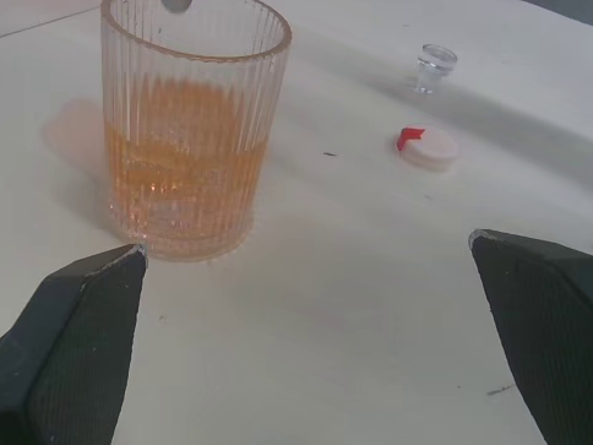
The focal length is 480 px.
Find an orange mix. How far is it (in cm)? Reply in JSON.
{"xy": [185, 148], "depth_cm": 17.7}
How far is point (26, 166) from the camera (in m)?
0.24
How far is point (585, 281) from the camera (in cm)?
7.1
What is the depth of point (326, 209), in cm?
25.4
